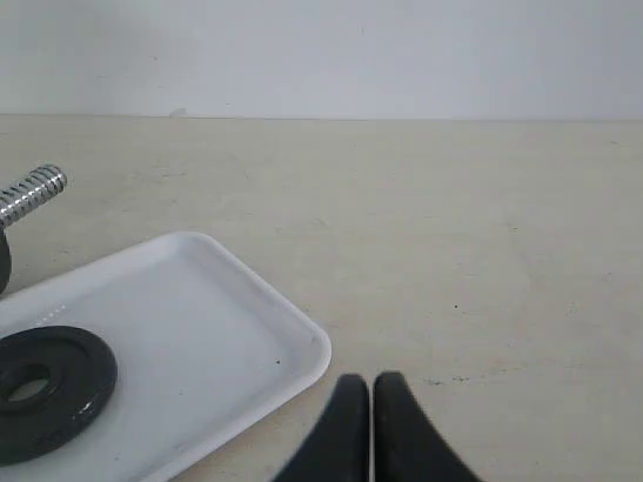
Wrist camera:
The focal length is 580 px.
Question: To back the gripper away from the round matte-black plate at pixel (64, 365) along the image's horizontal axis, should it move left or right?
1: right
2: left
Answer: 1

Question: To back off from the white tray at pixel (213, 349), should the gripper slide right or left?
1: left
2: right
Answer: 2

